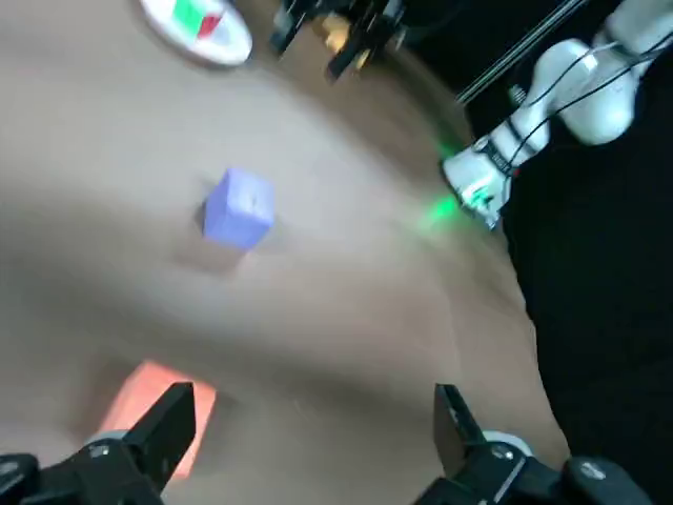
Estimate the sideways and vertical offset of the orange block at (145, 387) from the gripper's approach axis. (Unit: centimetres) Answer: left: 13.6 centimetres, down: 6.3 centimetres
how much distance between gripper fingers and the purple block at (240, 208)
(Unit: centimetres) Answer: 32.6 centimetres
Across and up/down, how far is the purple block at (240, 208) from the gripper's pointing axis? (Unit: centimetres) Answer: left: 10.4 centimetres, up: 6.7 centimetres
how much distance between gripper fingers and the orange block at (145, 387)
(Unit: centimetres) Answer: 20.1 centimetres
